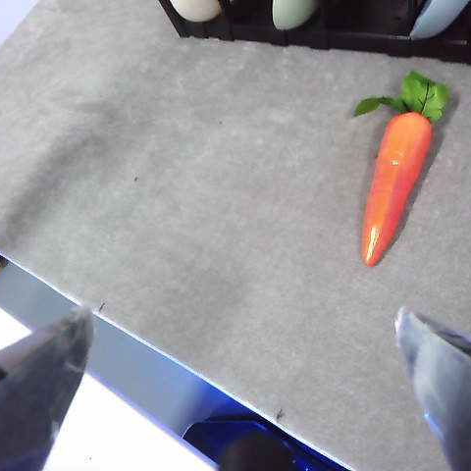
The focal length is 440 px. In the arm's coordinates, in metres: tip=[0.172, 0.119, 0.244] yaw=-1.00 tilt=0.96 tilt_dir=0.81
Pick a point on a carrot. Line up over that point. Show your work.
Carrot: pixel (405, 141)
Going straight down, the gripper lands at: (348, 431)
Offset right in the picture ≈ 0.077 m
Offset up in the picture ≈ 0.220 m
Picture right, in the arm's axes = (cos(yaw), sin(yaw)) = (cos(-1.00), sin(-1.00)) = (0.540, -0.841)
Picture up, in the arm's axes = (-sin(yaw), cos(yaw)) = (0.841, 0.540)
Move = offset right · picture right + offset up · picture up = 0.077 · (0.540, -0.841) + 0.220 · (0.841, 0.540) = (0.227, 0.054) m
New position = tip + move = (0.172, 0.119) + (0.227, 0.054) = (0.399, 0.173) m
Distance to move = √(0.227² + 0.054²) = 0.233 m
Lined up already (within 0.02 m)? 0.233 ≥ 0.02, so no
